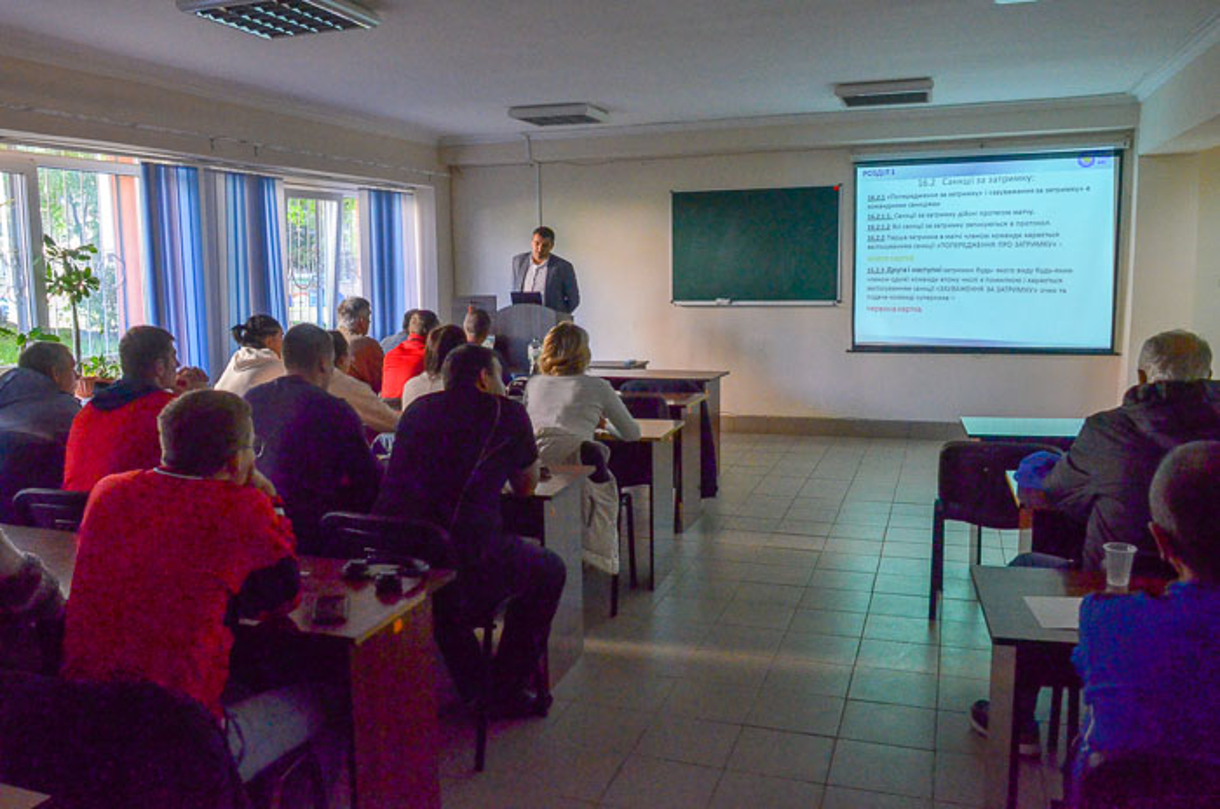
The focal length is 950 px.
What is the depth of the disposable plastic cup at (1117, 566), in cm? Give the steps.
Endpoints: (1119, 542), (1119, 591)
Real size ~ 11.5 cm
Size in pixels = 591 - 542 = 49 px
Depth = focal length * real size / size in pixels = 950 * 11.5 / 49 = 223.0 cm
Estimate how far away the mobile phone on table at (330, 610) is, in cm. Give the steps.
Endpoints: (313, 610), (348, 610)
Real size ~ 7.8 cm
Size in pixels = 348 - 313 = 35 px
Depth = focal length * real size / size in pixels = 950 * 7.8 / 35 = 211.7 cm
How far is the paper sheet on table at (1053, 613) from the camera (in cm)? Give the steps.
Endpoints: (1023, 598), (1083, 599)
Real size ~ 13.0 cm
Size in pixels = sqrt((1083 - 1023)**2 + (599 - 598)**2) = 60 px
Depth = focal length * real size / size in pixels = 950 * 13.0 / 60 = 205.8 cm
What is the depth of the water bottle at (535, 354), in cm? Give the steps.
Endpoints: (534, 338), (534, 375)
Real size ~ 23.7 cm
Size in pixels = 375 - 338 = 37 px
Depth = focal length * real size / size in pixels = 950 * 23.7 / 37 = 608.5 cm
